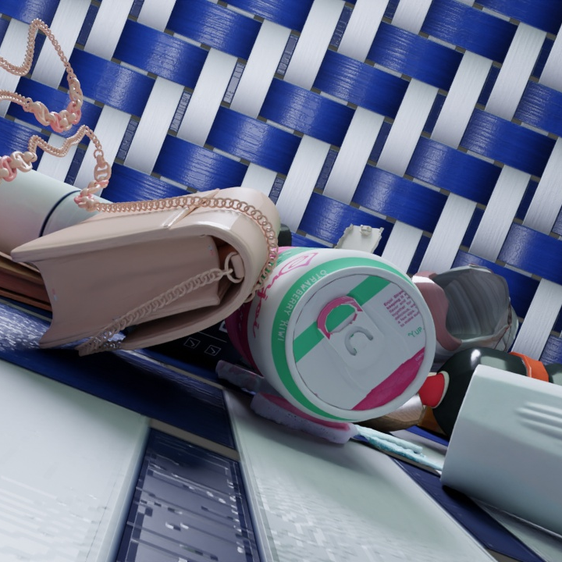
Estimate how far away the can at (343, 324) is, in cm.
42.0
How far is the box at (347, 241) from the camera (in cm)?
67.1
